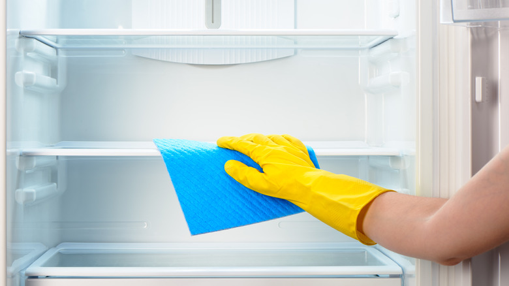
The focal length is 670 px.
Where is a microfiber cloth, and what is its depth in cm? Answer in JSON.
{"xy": [217, 187], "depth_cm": 82.3}
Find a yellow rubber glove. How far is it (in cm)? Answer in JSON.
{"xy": [301, 181], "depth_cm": 77.9}
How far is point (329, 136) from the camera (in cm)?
108.9
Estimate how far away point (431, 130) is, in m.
0.795
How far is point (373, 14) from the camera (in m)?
1.059
